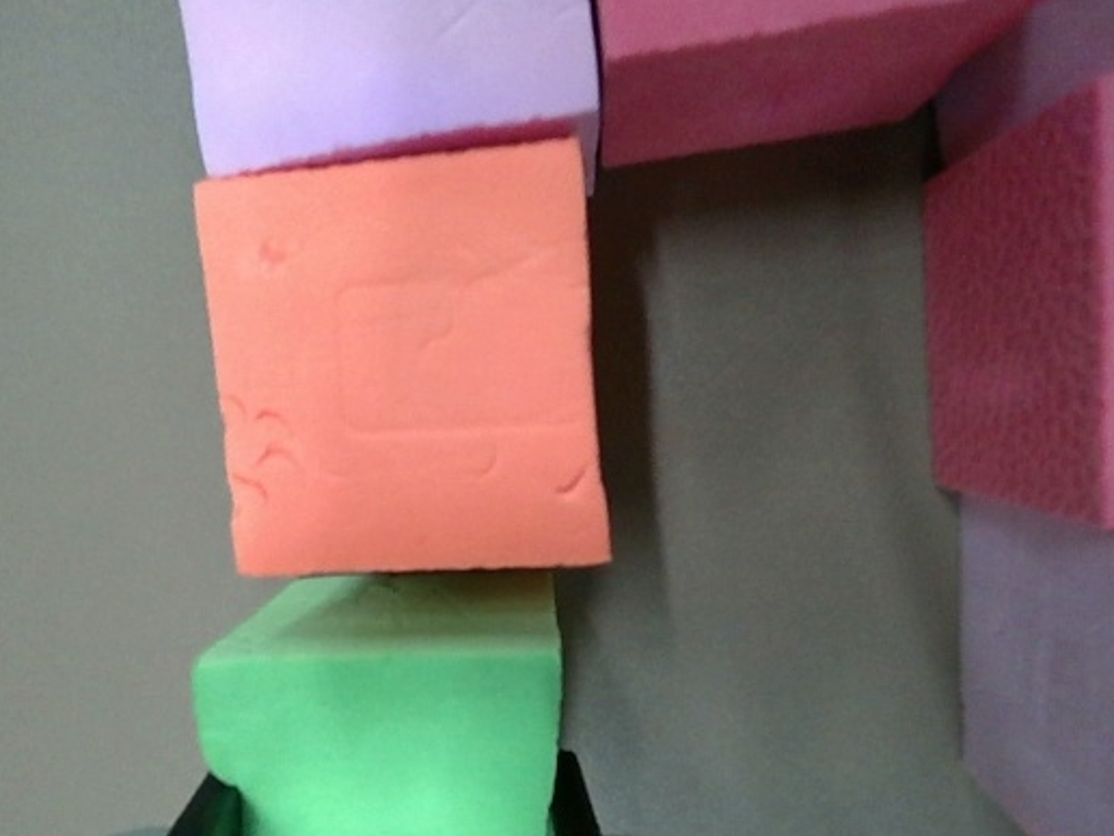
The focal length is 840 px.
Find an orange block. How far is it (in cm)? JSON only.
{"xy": [404, 363], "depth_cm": 12.5}
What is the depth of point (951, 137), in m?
0.156
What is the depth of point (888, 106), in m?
0.153
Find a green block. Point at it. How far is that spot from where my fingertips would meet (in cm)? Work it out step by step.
Where the fingertips would meet: at (399, 818), depth ≈ 16.4 cm
Green block: at (383, 785), depth ≈ 13.2 cm
Ahead = object depth − fingertip depth = 13.2 − 16.4 = -3.2 cm
Right of the fingertips ≈ 0.0 cm
Down from the fingertips ≈ -1.8 cm
Distance = √(ahead² + right² + down²) = √((-3.2)² + 0.0² + (-1.8)²) = 3.7 cm
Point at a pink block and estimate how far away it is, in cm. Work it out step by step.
Position in the image: (383, 63)
Edge pixels: (190, 77), (592, 25)
Span in the image = √((592 − 190)² + (77 − 25)²) = 405 px
Actual span ≈ 5.9 cm
Distance = focal length × actual span / span in the image = 840 × 5.9 / 405 = 12.2 cm
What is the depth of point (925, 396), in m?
0.168
